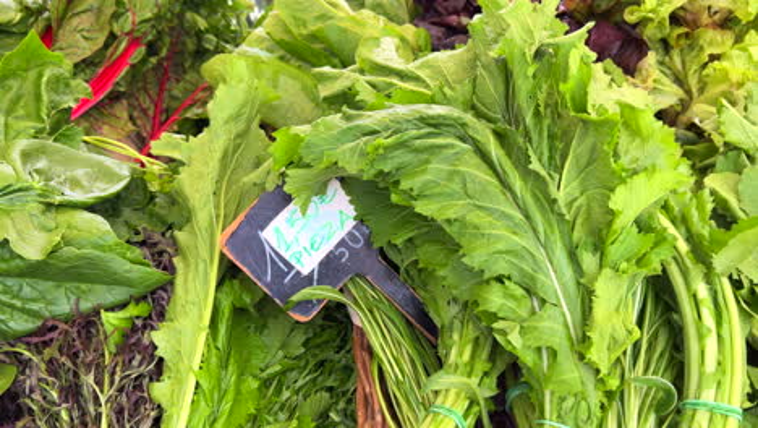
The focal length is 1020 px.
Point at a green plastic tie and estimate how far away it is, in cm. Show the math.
Pixel: (713, 407)
Endpoints: (681, 402), (740, 412)
Span in the image = sqrt((740 - 681)**2 + (412 - 402)**2) = 60 px
True span ~ 4.9 cm
Depth = focal length * true span / span in the image = 1020 * 4.9 / 60 = 83.3 cm
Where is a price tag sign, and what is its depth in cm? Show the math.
Pixel: (313, 252)
Endpoints: (235, 221), (436, 328)
Span in the image = sqrt((436 - 235)**2 + (328 - 221)**2) = 228 px
True span ~ 21.3 cm
Depth = focal length * true span / span in the image = 1020 * 21.3 / 228 = 95.3 cm
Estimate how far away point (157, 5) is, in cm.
123.6
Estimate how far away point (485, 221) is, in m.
0.823
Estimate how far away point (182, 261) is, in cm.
98.0
